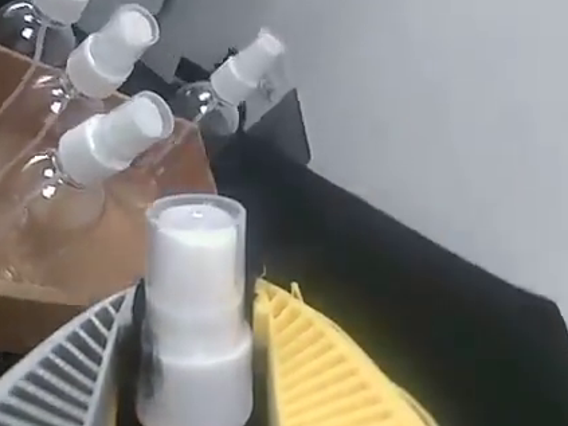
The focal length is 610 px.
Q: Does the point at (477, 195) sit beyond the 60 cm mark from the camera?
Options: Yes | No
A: Yes
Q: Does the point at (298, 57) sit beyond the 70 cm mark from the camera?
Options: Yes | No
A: Yes
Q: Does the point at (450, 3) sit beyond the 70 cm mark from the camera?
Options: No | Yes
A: Yes
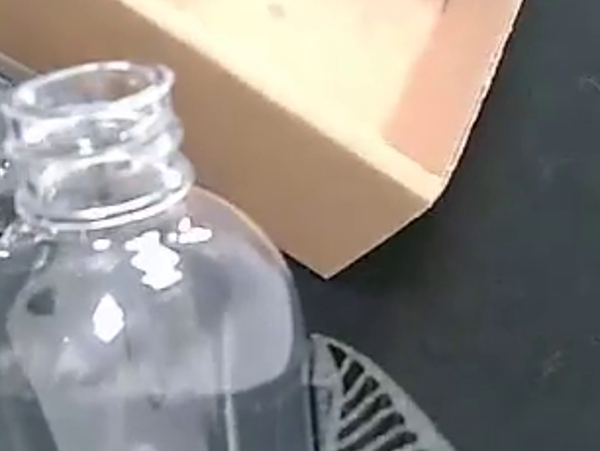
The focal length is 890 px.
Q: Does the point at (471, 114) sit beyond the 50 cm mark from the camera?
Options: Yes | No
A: No
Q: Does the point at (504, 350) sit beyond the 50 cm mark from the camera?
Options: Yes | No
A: No
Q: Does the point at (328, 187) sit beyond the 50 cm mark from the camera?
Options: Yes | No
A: No
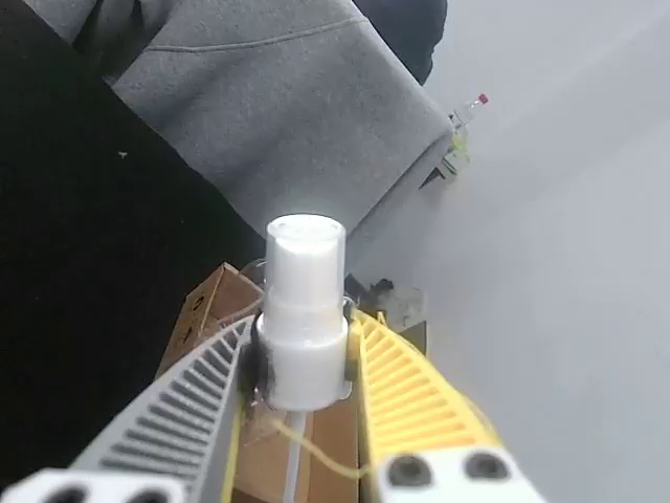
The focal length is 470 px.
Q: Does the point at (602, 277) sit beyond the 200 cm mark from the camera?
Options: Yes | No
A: No
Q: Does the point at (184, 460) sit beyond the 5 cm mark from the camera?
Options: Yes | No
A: Yes
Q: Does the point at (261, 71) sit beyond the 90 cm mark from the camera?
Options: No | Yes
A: No
